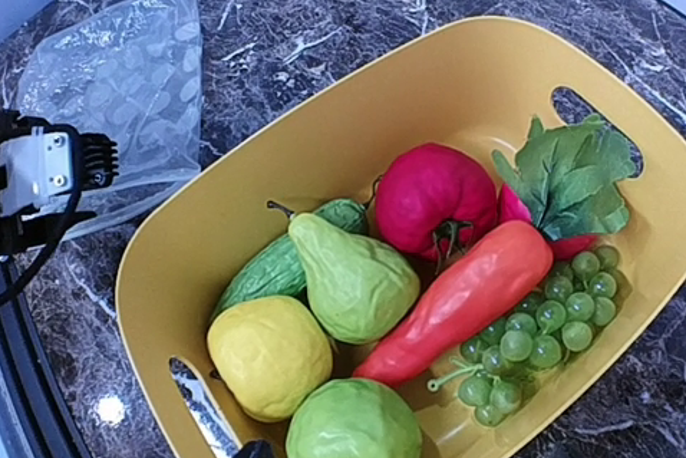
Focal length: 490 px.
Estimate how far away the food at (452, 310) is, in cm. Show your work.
Physical size ~ 3.9 cm
Edge pixels: (431, 285), (474, 335)
Size in pixels = sqrt((474 - 431)**2 + (335 - 285)**2) = 66 px
Depth = focal length * physical size / size in pixels = 490 * 3.9 / 66 = 29.0 cm
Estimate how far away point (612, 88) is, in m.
0.28
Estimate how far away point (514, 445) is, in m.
0.19
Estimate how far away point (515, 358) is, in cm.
26.5
